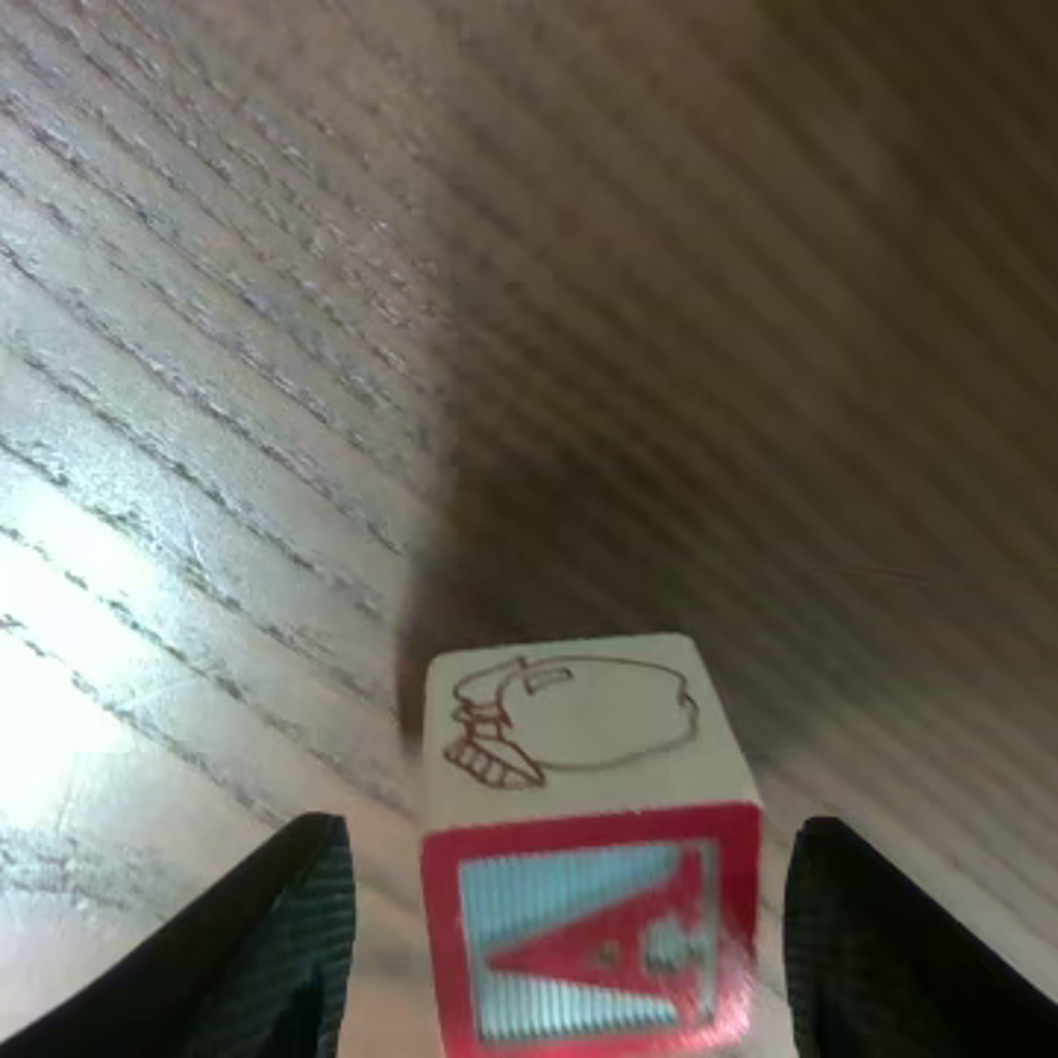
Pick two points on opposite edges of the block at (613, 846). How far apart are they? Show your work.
Physical size ≈ 2.9 cm
Opposite edges: (424, 846), (759, 846)
Size in pixels = 759 - 424 = 335 px
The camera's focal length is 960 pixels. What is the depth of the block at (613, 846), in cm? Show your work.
Distance = focal length * physical size / size in pixels = 960 * 2.9 / 335 = 8.3 cm
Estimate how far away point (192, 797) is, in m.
0.111
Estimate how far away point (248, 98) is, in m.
0.084
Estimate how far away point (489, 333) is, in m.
0.094
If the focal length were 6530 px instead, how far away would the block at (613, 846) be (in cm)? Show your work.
Distance = focal length * physical size / size in pixels = 6530 * 2.9 / 335 = 56.5 cm
